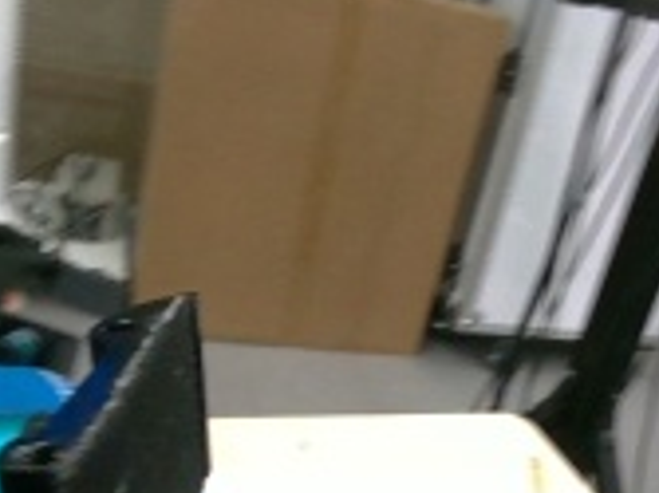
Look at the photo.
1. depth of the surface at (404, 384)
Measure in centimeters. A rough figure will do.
217
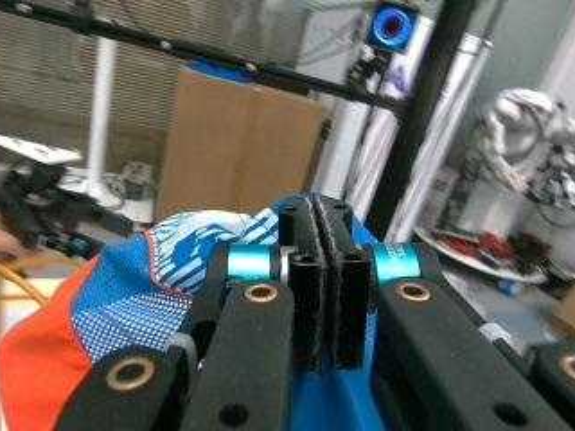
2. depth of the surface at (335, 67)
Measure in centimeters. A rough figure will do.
227
